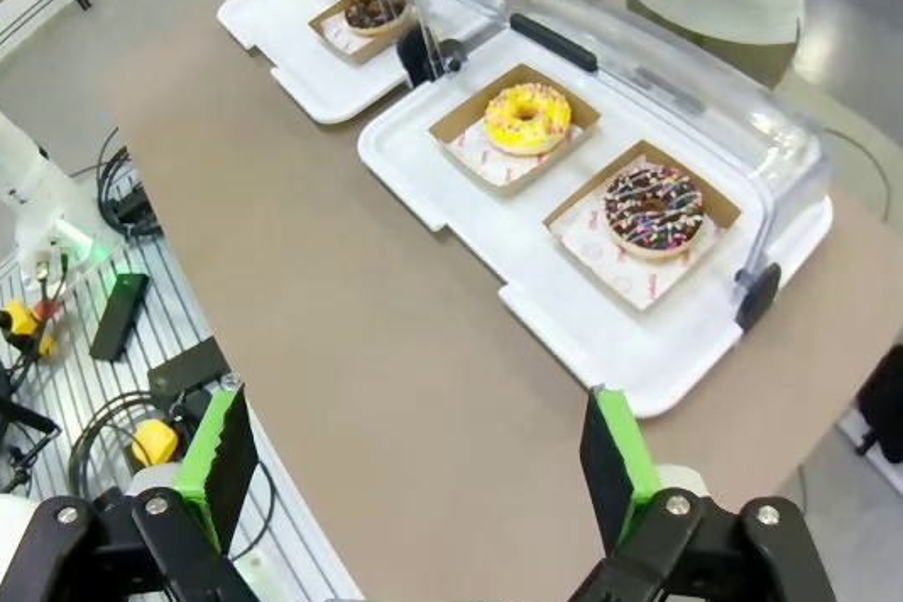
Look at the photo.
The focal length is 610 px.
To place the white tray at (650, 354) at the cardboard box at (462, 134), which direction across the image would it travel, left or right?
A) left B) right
A)
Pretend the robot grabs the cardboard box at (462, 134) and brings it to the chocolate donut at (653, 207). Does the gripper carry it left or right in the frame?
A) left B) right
B)
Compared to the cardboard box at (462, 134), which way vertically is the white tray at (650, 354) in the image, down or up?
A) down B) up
A)
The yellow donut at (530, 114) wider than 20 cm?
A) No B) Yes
A)
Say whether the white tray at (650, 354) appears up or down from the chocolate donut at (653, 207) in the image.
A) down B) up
A)
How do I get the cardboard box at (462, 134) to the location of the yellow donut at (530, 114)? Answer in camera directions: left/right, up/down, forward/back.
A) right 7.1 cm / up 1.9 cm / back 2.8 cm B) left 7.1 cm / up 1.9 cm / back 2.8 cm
A)
